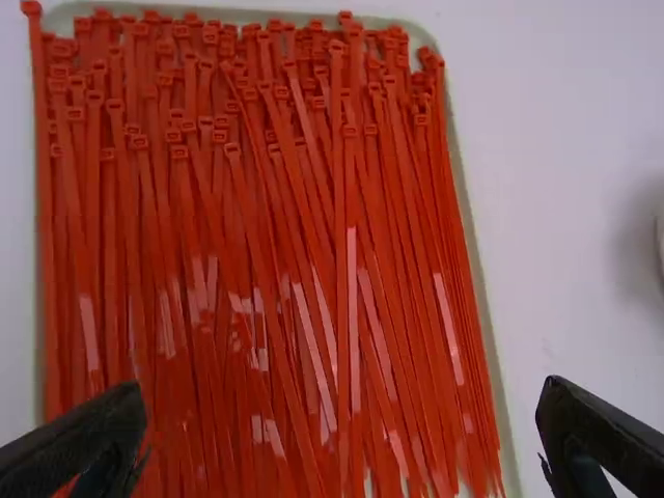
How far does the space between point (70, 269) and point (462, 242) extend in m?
0.236

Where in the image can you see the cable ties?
(258, 258)

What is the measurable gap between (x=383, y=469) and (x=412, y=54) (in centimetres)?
28.2

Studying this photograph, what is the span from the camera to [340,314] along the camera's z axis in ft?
0.800

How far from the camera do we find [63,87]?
229 mm

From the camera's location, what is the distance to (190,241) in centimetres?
23.1

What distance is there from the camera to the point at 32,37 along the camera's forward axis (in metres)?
0.231

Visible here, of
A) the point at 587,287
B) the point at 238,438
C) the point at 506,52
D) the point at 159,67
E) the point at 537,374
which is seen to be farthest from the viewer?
the point at 506,52

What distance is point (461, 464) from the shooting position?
0.248 meters

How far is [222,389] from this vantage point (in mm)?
225

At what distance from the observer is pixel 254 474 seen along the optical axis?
0.221m

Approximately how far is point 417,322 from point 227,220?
13.3cm

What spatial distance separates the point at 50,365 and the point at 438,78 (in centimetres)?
29.7

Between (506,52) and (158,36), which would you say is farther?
(506,52)

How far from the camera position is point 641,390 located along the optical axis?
0.296 m

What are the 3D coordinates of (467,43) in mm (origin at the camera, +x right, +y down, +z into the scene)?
(101, -167, 320)

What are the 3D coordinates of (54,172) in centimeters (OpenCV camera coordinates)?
(-15.9, -4.5, 22.3)

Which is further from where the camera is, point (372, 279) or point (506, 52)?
point (506, 52)
